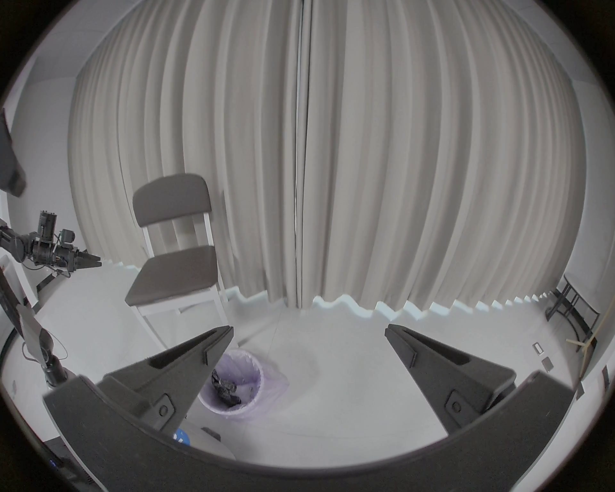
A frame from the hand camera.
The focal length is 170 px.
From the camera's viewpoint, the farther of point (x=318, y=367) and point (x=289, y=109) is point (x=318, y=367).
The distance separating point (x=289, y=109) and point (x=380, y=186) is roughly 50.2cm.
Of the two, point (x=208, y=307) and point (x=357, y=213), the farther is point (x=208, y=307).
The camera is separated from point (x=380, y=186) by 67.8cm.
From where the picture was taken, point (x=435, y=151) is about 53.9cm away.
